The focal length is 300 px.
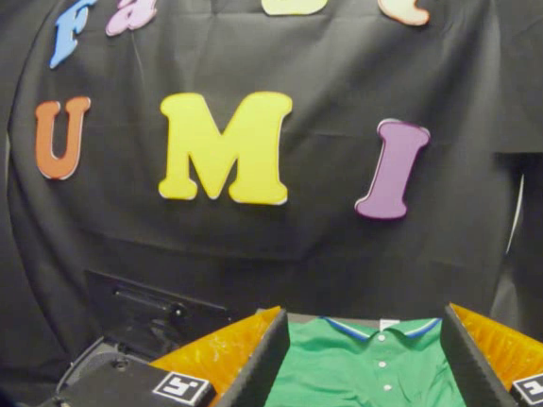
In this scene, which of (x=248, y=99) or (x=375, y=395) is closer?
(x=375, y=395)

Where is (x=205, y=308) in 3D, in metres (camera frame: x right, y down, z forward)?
(-0.132, 0.212, 0.515)

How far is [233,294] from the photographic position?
870 millimetres

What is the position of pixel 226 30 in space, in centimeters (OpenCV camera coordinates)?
(-17.6, -55.2, 73.8)

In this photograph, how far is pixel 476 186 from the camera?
65.3cm

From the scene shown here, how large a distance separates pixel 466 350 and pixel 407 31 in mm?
892

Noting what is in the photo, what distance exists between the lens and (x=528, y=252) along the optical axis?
21.88 inches

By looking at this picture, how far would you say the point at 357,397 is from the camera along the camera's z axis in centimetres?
25.6

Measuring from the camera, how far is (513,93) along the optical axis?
0.536m

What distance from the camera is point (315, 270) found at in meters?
0.826

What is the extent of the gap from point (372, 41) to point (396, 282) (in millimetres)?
780

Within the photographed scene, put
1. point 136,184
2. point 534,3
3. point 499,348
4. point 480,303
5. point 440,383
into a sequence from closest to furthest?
1. point 499,348
2. point 440,383
3. point 534,3
4. point 480,303
5. point 136,184

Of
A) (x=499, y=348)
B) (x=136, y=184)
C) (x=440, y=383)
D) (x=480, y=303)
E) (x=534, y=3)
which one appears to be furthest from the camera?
(x=136, y=184)

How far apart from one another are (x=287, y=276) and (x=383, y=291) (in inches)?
11.02

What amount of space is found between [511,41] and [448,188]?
533 millimetres

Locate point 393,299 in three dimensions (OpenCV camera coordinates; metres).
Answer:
(0.334, 0.327, 0.791)

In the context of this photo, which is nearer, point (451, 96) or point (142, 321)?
point (142, 321)

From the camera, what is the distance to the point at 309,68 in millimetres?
719

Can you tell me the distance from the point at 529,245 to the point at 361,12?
877 mm

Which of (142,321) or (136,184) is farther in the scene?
(136,184)

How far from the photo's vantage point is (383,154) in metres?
0.724

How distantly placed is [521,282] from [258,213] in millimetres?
739

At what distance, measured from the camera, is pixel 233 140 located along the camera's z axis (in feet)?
2.517
